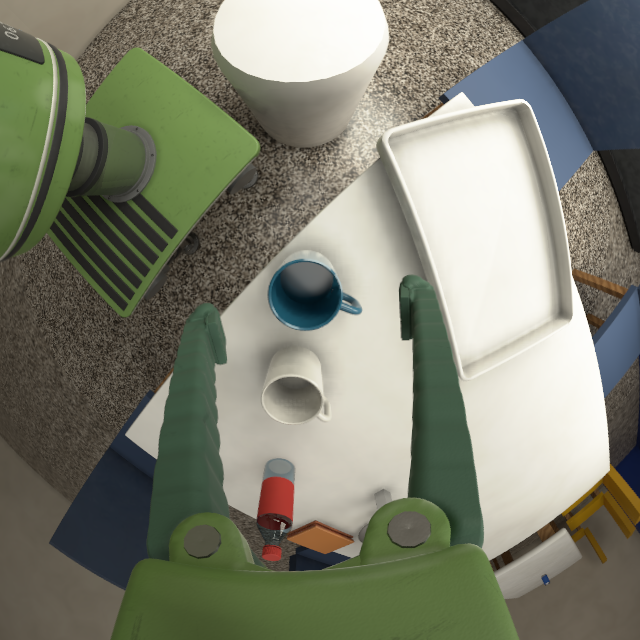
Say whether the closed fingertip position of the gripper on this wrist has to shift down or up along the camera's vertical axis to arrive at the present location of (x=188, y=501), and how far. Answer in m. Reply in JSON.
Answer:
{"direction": "down", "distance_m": 0.055}

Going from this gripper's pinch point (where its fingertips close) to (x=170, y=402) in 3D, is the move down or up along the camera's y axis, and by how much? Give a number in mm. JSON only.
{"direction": "down", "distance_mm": 41}

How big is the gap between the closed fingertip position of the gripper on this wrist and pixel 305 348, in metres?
0.247

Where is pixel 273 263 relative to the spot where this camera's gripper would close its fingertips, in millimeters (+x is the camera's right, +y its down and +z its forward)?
(-61, -77, 197)

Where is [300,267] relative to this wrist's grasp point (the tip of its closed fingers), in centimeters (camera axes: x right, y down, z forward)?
(-2.0, -7.0, 19.4)

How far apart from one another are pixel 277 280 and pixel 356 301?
11.3 cm

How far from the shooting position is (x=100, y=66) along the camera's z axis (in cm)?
76.0

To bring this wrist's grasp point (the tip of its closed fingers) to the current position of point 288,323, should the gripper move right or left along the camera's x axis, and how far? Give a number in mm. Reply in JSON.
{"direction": "left", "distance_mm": 31}

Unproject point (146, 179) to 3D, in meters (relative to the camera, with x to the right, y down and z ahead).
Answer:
(-0.406, -0.329, 0.556)

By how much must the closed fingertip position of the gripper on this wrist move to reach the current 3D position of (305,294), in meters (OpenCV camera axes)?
(-0.014, -0.032, 0.209)

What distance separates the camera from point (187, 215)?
1.982 feet

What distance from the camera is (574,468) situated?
0.694 m

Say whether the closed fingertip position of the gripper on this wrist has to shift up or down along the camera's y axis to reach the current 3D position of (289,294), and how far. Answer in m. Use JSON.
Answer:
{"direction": "up", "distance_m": 0.032}

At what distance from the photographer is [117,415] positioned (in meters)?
1.446

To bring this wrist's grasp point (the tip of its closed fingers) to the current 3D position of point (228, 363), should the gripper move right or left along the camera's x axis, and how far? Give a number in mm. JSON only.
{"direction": "left", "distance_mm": 149}

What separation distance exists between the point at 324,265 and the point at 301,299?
0.117 m

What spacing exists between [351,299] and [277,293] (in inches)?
4.11

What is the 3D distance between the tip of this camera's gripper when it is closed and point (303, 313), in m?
0.178

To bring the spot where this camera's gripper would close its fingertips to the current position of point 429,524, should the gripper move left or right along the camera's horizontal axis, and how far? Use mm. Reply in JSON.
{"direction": "right", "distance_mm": 31}

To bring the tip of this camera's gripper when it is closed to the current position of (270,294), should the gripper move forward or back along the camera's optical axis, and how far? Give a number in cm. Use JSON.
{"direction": "forward", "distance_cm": 11.5}
